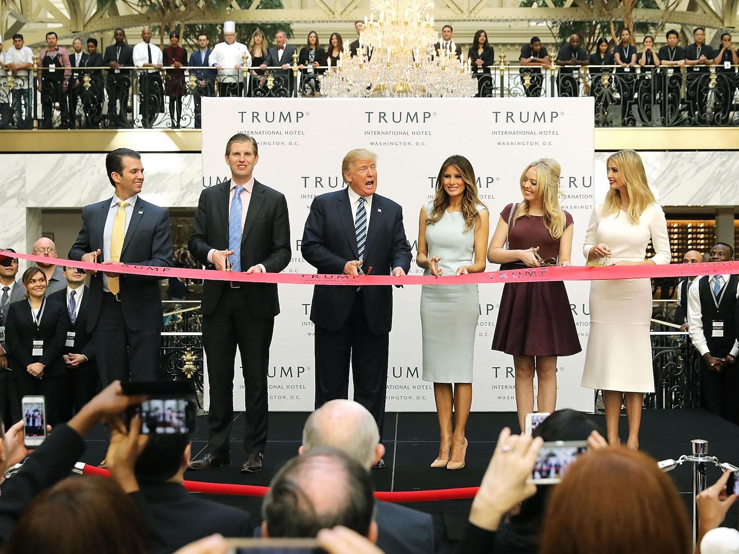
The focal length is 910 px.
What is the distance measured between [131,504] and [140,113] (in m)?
13.5

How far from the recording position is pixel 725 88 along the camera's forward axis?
1378 cm

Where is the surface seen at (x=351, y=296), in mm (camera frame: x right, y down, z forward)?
(-106, 114, 5339)

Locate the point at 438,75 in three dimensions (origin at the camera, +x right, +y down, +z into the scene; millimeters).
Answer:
(890, -2599, 11732)

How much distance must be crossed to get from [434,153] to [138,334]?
3.00m

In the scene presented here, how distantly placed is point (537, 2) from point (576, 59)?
7916 millimetres

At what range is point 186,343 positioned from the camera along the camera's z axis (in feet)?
28.9

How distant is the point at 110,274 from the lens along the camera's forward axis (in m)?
5.11

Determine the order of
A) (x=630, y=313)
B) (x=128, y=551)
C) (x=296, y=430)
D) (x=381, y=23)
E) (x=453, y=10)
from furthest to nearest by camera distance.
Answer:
(x=453, y=10) → (x=381, y=23) → (x=296, y=430) → (x=630, y=313) → (x=128, y=551)

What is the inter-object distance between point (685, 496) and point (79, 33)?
59.7 ft

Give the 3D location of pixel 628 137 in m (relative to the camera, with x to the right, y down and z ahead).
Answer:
(3.94, -2.12, 13.74)

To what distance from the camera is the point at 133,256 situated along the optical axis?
17.1 feet

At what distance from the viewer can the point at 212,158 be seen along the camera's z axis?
23.2ft

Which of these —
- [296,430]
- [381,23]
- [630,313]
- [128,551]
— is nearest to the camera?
[128,551]

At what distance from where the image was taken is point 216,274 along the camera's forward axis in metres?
5.03

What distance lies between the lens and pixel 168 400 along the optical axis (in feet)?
7.26

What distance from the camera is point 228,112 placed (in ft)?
23.3

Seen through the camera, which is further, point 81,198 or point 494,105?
point 81,198

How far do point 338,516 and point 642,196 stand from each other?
3913mm

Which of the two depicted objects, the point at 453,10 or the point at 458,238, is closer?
the point at 458,238

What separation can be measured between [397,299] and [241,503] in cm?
285

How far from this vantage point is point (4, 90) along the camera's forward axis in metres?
14.6

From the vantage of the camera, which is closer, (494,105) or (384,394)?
(384,394)
